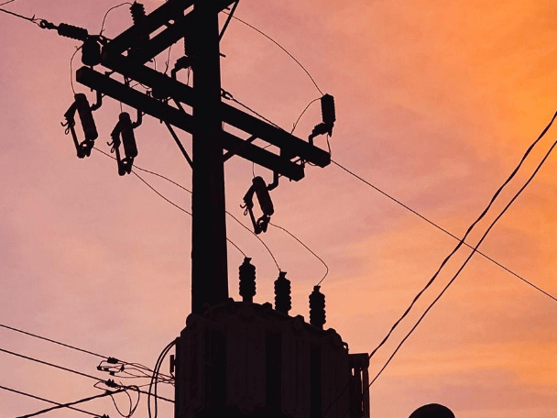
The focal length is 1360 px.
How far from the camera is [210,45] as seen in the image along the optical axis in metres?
15.9

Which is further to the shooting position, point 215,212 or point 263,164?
point 263,164

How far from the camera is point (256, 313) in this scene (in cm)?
1385

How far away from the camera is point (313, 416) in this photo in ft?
45.8

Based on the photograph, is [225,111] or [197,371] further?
[225,111]

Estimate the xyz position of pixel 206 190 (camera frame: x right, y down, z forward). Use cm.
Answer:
(-78, -20, 1467)

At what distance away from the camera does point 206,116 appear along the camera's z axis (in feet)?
50.2

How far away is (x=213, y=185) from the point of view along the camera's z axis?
14.7 meters

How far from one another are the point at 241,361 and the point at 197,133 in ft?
9.71

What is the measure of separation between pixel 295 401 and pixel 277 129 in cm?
435

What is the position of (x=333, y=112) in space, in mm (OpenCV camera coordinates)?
(715, -1269, 17860)

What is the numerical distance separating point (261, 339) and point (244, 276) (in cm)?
80

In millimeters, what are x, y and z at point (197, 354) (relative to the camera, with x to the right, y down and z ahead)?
(-819, 1467, 13667)

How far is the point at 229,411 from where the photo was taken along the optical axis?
1337 cm

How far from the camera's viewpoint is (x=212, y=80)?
1565 cm

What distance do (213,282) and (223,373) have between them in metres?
1.06

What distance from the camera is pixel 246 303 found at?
13829mm

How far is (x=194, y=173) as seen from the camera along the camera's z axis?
14.9 m

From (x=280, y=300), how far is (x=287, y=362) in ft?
2.88

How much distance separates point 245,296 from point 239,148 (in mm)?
3194
